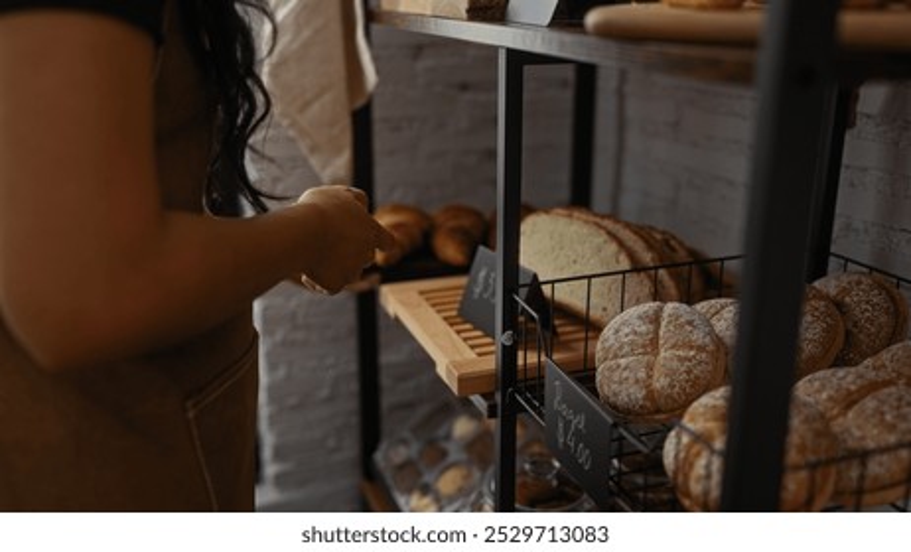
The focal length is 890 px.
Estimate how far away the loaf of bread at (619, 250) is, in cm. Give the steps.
Endpoints: (519, 247), (704, 296)
True size: about 30.1 cm
Apparent size = sqrt((704 - 519)^2 + (296 - 247)^2) = 191 px
Depth = focal length * true size / apparent size = 890 * 30.1 / 191 = 140.3 cm
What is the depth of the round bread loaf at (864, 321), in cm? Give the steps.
Endpoints: (834, 274), (861, 362)
True size: about 11.5 cm
Apparent size = sqrt((861 - 834)^2 + (362 - 274)^2) = 92 px
Depth = focal length * true size / apparent size = 890 * 11.5 / 92 = 111.2 cm
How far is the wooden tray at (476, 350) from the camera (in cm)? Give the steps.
Endpoints: (378, 290), (592, 366)
True size: about 35.0 cm
Apparent size = sqrt((592 - 378)^2 + (366 - 290)^2) = 227 px
Depth = focal length * true size / apparent size = 890 * 35.0 / 227 = 137.2 cm
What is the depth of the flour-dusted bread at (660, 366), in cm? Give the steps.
Endpoints: (594, 358), (728, 358)
True size: about 15.4 cm
Apparent size = 728 - 594 = 134 px
Depth = focal length * true size / apparent size = 890 * 15.4 / 134 = 102.3 cm
